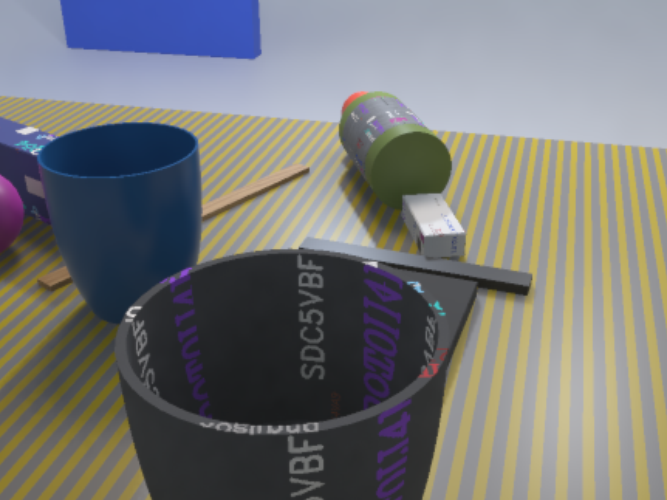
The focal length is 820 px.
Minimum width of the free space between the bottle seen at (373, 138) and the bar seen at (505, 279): 54 mm
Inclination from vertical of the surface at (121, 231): 3°
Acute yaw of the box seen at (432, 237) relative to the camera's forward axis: 8°
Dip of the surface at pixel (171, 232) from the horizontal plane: 86°
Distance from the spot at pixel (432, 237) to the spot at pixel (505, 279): 49 mm
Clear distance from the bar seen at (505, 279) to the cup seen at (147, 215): 63 mm
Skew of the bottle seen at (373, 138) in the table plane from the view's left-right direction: 77°
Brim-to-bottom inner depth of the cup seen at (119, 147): 79 mm
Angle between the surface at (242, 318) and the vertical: 4°
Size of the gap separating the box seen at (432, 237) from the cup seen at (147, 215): 123 mm
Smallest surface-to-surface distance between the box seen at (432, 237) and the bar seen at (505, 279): 6 mm
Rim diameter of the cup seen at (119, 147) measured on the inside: 72 mm
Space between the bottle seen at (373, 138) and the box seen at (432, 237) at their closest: 8 mm
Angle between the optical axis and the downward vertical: 62°
